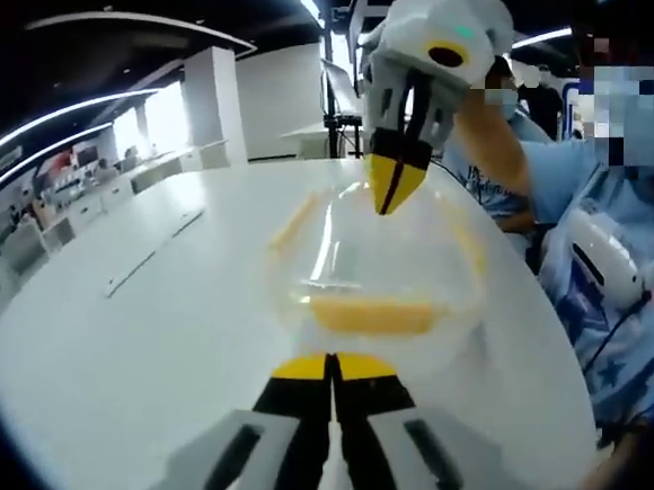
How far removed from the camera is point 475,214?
365mm

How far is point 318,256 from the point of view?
29.3 centimetres

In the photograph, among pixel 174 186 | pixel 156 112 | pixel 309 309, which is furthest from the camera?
pixel 156 112

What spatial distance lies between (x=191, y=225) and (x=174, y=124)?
560.0 centimetres

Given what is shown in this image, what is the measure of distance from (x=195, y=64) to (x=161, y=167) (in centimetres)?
243.1

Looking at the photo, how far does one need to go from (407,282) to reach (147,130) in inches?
268.31

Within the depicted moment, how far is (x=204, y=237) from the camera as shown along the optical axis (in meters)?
0.365

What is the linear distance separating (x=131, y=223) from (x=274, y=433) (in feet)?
2.233

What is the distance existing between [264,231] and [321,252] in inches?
4.52

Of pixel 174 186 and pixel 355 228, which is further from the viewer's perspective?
pixel 174 186

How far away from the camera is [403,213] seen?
1.256 feet

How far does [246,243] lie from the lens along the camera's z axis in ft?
1.099

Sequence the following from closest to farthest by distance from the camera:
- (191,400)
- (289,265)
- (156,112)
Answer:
(191,400)
(289,265)
(156,112)

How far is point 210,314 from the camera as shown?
21.5 centimetres

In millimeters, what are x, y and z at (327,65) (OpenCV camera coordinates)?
(1, -716, 753)

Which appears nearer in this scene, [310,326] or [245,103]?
[310,326]

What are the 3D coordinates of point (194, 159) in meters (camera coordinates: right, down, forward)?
(-1.826, -1.172, 2.752)

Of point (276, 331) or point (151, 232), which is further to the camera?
point (151, 232)

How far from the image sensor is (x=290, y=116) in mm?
4400

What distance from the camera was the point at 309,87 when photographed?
159.62 inches

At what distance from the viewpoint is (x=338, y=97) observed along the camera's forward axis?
772 mm

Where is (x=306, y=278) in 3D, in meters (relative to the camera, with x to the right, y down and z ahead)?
(-0.023, 0.037, 0.259)

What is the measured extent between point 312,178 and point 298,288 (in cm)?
41.6
